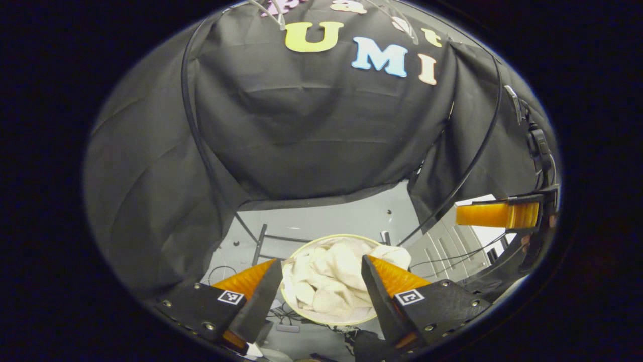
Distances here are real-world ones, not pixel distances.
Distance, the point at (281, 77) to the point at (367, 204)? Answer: ~128.8 centimeters
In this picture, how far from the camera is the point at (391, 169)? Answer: The point at (391, 169) sits about 122.9 centimeters away.
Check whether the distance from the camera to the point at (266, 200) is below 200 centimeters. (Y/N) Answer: Y
